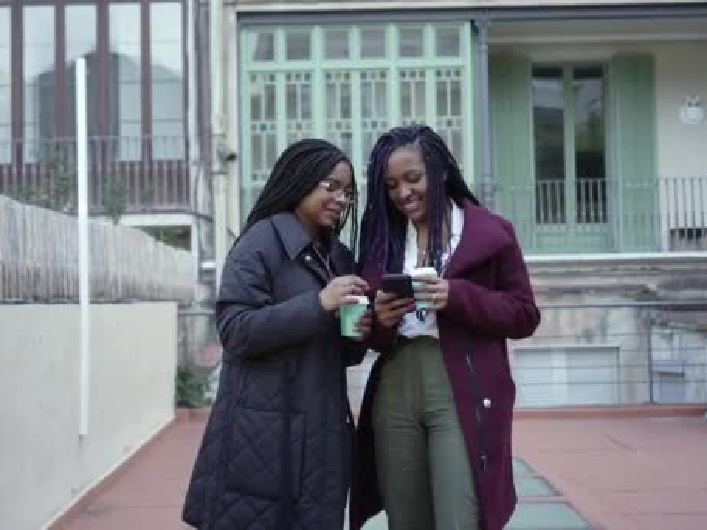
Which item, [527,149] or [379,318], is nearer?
[379,318]

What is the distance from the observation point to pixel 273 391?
2849 mm

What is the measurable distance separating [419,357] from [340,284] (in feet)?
1.41

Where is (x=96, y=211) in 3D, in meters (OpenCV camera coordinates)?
(-3.26, -0.68, 12.94)

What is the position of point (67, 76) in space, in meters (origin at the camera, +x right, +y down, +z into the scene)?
(-3.85, -2.54, 13.71)

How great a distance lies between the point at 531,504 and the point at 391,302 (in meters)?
3.43

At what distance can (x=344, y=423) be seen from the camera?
2993mm

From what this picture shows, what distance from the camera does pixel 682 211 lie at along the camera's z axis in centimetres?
1456

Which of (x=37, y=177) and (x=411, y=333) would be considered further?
(x=37, y=177)

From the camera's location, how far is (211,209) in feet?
44.5

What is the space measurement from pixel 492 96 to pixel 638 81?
2117 mm

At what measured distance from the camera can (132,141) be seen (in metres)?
13.6

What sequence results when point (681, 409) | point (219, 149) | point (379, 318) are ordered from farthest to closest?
point (219, 149), point (681, 409), point (379, 318)

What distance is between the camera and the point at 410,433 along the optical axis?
3.10 metres

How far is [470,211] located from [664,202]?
12114 mm

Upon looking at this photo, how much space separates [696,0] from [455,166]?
11905 mm

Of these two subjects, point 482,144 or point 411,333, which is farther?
point 482,144

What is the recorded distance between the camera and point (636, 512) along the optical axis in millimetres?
5659

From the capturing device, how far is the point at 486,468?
3.02 meters

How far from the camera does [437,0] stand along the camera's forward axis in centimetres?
1361

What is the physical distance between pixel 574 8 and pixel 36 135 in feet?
24.4

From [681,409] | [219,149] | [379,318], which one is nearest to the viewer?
[379,318]

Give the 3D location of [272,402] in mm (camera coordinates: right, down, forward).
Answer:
(-226, 381, 2843)
